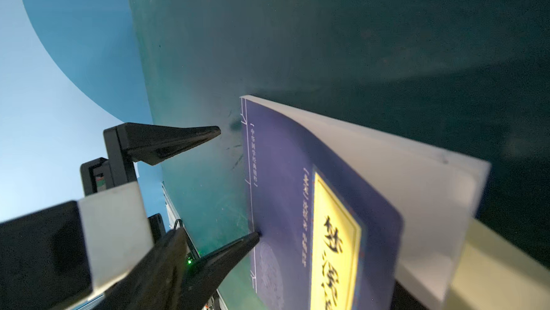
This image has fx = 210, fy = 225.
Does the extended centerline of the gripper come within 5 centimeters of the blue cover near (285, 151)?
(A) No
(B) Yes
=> (B)
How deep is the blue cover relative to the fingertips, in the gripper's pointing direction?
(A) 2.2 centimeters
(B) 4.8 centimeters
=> (B)
